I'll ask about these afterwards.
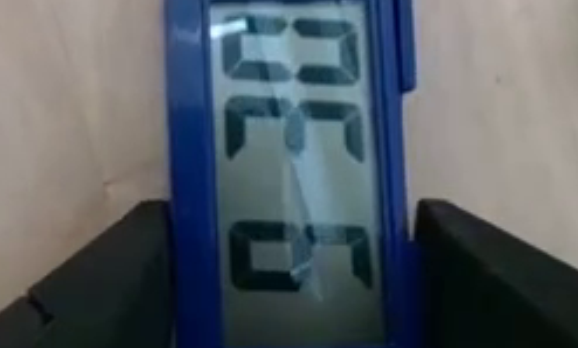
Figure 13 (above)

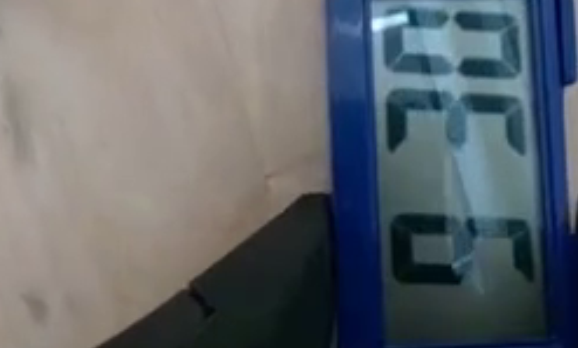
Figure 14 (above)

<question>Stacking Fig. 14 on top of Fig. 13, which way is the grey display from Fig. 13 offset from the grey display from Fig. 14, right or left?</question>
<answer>left</answer>
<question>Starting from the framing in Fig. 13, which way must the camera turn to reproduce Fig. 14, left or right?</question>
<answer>left</answer>
